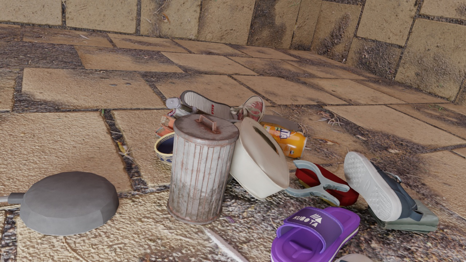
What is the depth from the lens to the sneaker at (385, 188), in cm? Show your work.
Edges: (354, 151), (416, 220)
Physical span across the view ≈ 22.2 cm
Span in pixels = sqrt((416 - 354)^2 + (220 - 151)^2) = 93 px
Focal length ≈ 330 px
Depth = focal length * physical span / span in pixels = 330 * 22.2 / 93 = 78.8 cm
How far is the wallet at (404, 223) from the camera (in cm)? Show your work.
Edges: (369, 211), (438, 217)
Physical span across the view ≈ 16.6 cm
Span in pixels = sqrt((438 - 369)^2 + (217 - 211)^2) = 69 px
Depth = focal length * physical span / span in pixels = 330 * 16.6 / 69 = 79.4 cm
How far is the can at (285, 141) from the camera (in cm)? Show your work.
Edges: (263, 127), (306, 138)
Physical span across the view ≈ 13.8 cm
Span in pixels = sqrt((306 - 263)^2 + (138 - 127)^2) = 44 px
Depth = focal length * physical span / span in pixels = 330 * 13.8 / 44 = 103.5 cm
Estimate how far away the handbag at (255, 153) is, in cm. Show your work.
Edges: (258, 122), (258, 199)
Physical span across the view ≈ 19.0 cm
Span in pixels = 199 - 122 = 77 px
Depth = focal length * physical span / span in pixels = 330 * 19.0 / 77 = 81.4 cm
